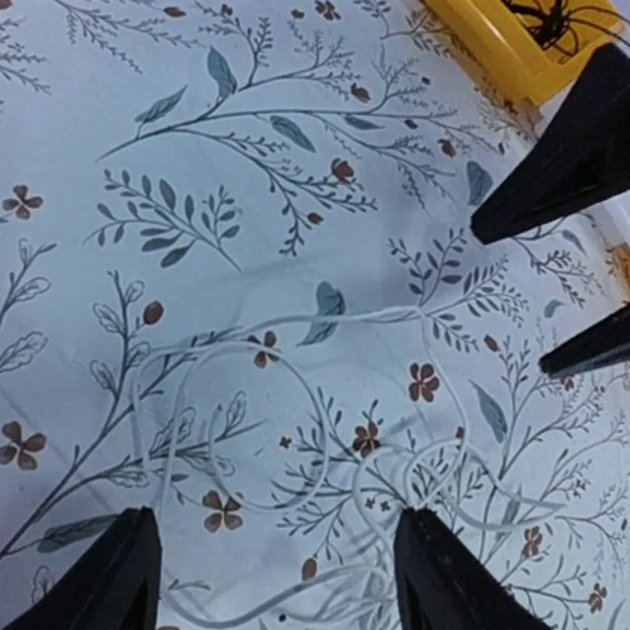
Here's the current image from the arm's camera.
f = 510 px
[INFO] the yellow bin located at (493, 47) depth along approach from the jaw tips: 24.3 cm
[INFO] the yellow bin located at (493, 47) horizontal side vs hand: Right
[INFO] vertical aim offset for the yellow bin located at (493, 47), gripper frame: Up: 9.5 cm
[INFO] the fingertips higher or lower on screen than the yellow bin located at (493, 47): Lower
